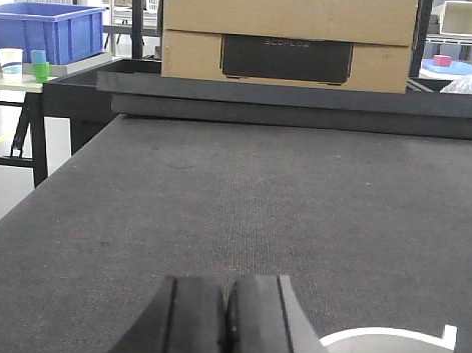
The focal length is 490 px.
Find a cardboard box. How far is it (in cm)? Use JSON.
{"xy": [233, 25], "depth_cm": 89.2}
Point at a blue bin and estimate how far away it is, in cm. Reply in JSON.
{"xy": [66, 30], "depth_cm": 148.4}
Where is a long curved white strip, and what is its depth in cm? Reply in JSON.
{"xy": [374, 344], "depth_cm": 33.1}
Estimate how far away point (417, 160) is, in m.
0.773
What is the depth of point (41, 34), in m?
1.422
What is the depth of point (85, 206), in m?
0.555
